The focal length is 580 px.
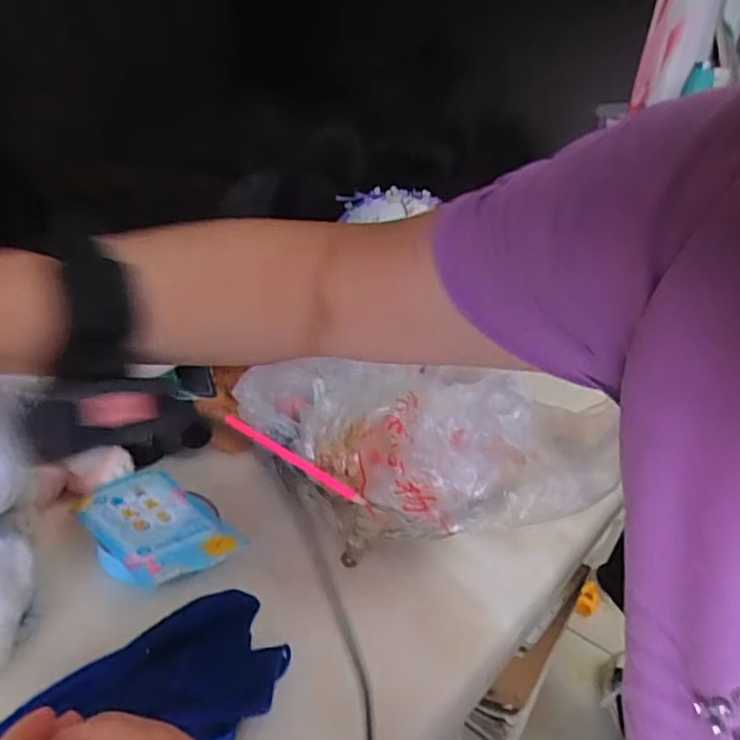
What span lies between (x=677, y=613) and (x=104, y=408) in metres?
0.249

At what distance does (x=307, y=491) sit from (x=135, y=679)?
171 mm

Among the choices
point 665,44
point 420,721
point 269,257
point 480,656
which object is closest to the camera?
point 269,257

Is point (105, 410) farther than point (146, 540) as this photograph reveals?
No

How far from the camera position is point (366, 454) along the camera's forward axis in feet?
1.547

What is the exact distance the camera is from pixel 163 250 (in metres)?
0.291

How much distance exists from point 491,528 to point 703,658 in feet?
0.705

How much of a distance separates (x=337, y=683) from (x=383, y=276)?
29.6cm

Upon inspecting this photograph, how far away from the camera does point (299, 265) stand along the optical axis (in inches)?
12.73

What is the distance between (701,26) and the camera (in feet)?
5.793

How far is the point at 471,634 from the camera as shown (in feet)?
1.547

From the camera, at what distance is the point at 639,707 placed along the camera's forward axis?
25.9 centimetres

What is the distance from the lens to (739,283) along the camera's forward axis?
0.182m

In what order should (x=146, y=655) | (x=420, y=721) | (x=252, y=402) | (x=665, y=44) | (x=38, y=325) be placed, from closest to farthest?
(x=38, y=325) → (x=146, y=655) → (x=420, y=721) → (x=252, y=402) → (x=665, y=44)

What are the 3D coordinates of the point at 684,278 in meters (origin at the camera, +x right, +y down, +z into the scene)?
(0.103, -0.030, 0.191)

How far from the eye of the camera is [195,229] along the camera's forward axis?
0.310 metres

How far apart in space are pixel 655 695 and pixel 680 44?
201.0 centimetres

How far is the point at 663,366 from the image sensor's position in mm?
205

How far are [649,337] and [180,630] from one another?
33.5 cm

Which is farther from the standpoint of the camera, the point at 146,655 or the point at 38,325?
the point at 146,655

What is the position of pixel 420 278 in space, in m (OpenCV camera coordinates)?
(0.028, -0.051, 0.327)

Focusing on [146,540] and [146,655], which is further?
[146,540]

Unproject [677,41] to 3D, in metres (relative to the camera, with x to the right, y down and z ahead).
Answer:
(0.900, -0.960, 1.709)
